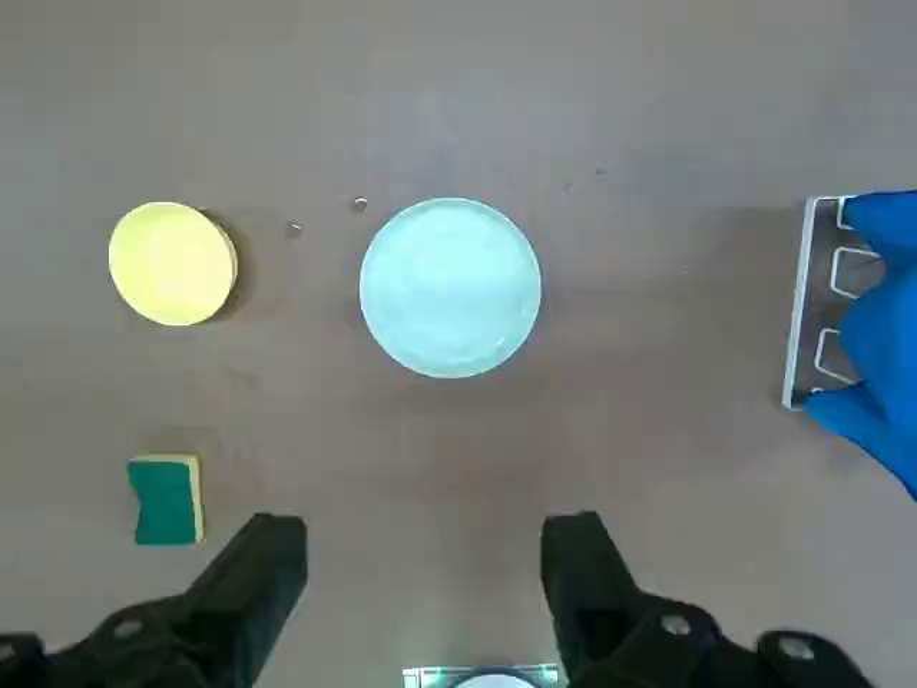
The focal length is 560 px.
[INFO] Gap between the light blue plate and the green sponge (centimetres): 24.4
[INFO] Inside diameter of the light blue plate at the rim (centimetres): 17.2
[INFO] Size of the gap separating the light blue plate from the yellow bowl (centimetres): 11.8
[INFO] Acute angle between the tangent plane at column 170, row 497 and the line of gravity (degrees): 89
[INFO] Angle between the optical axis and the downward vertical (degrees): 14
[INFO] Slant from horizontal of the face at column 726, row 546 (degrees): 0
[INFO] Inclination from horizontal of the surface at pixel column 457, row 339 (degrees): 1
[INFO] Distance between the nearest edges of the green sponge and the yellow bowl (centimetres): 15.1
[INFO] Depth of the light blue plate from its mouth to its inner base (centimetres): 1.5
